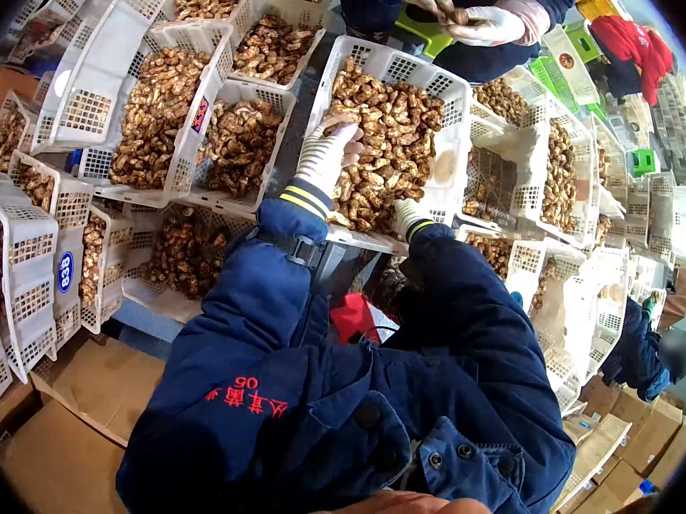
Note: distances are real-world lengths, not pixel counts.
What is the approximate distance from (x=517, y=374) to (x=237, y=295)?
0.323 meters

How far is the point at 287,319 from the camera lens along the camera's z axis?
32.0cm

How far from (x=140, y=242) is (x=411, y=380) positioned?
884 millimetres

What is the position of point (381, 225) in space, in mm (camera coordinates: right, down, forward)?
(99, -79, 663)

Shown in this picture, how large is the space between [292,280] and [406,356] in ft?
0.550

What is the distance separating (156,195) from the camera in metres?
0.445

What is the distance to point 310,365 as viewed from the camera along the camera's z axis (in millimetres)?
251

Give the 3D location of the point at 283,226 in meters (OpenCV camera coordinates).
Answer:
(-0.073, -0.038, 0.313)

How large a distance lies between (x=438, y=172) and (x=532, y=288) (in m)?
0.468

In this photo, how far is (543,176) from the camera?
601 mm

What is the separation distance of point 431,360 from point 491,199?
2.975ft

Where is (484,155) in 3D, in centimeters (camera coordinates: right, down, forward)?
(57.8, -41.2, 89.8)

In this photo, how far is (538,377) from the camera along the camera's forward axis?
7.90 inches

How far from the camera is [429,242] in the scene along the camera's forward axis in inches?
18.10

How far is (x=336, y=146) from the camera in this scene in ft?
1.099

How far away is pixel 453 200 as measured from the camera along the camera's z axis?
56.7 centimetres

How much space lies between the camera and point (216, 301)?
0.288 m
